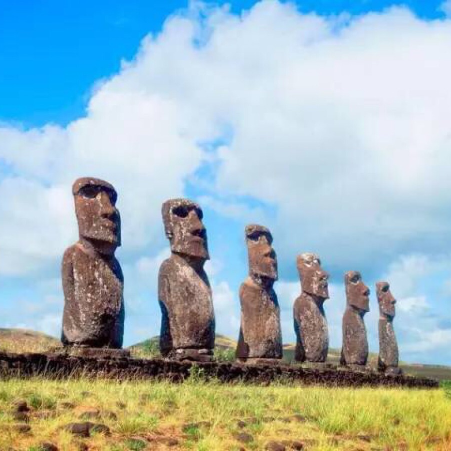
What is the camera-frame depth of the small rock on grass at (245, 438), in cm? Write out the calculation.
Edge pixels: (234, 436), (253, 439)
True span across the view ~ 20.1 cm
Apparent span = sqrt((253 - 234)**2 + (439 - 436)**2) = 19 px
Focal length ~ 760 px
Depth = focal length * true span / apparent span = 760 * 20.1 / 19 = 804.0 cm
